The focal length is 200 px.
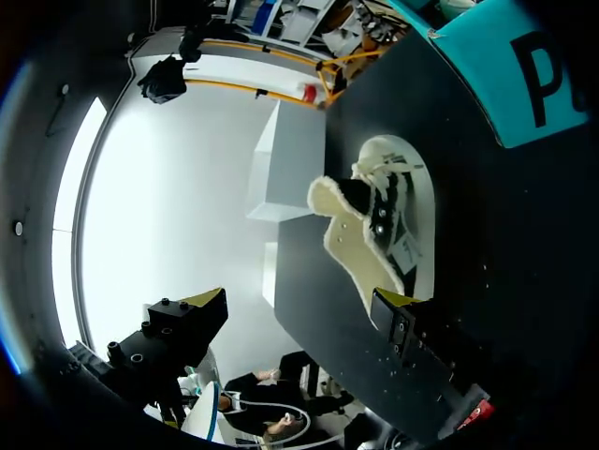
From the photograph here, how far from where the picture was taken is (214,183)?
153.4 cm

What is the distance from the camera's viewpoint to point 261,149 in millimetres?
788

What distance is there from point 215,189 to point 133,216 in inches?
31.37

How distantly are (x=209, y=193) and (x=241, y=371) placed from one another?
165.0 cm

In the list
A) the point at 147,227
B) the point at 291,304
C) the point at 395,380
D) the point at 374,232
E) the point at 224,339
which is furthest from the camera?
the point at 224,339

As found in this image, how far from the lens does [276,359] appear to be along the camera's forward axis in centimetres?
155.1

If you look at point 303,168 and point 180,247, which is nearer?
point 303,168

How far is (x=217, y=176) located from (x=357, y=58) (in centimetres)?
182.5

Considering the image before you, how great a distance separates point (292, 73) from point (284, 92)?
0.327m

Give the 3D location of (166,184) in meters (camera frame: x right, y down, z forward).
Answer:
(-1.140, -0.329, 1.366)

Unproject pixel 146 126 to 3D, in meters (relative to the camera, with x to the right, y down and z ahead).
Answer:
(-1.485, -0.932, 1.290)

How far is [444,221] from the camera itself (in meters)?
0.186

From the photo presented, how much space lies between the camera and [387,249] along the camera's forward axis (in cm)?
17.5

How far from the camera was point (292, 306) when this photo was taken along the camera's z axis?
585 millimetres

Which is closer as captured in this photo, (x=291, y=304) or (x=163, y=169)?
(x=291, y=304)

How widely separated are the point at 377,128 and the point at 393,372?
0.399m

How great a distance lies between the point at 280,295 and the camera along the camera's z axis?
2.317 ft

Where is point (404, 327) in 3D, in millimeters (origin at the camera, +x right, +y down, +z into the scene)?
(44, 44, 67)

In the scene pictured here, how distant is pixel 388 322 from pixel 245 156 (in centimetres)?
178.5

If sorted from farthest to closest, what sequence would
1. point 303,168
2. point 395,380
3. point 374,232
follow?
point 303,168 → point 395,380 → point 374,232

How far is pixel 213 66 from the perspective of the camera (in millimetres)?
1484

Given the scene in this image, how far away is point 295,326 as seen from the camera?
21.54 inches
